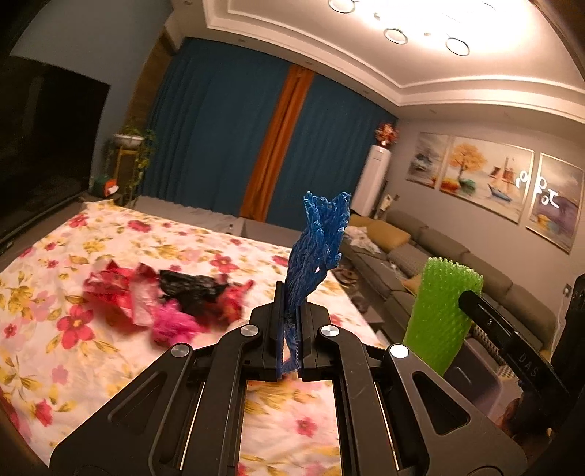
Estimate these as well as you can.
Q: Who's farther from the camera here, the spot at (327, 255) or the spot at (192, 171)?
A: the spot at (192, 171)
Q: Who's farther from the camera here, the spot at (395, 60) or the spot at (413, 137)?
A: the spot at (413, 137)
Q: Who's farther from the camera here, the spot at (272, 262) or the spot at (386, 262)?
A: the spot at (386, 262)
